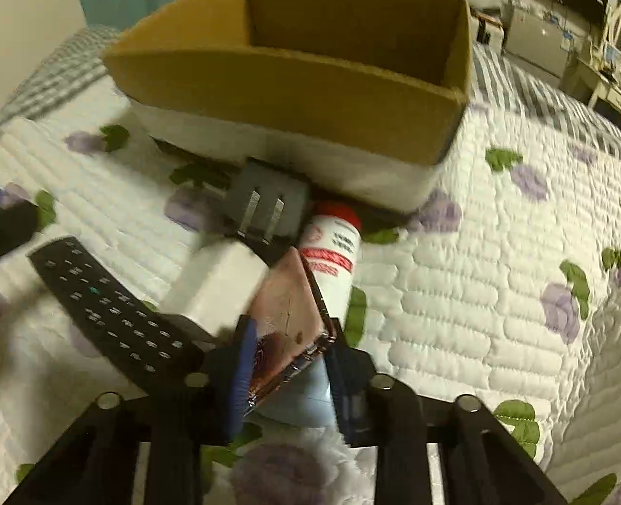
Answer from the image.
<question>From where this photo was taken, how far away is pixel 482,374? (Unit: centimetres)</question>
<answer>13.2 centimetres.</answer>
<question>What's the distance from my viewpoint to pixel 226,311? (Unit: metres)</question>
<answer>Roughly 0.138 metres from the viewpoint.</answer>
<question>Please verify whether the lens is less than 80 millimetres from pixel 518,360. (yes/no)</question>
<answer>no</answer>
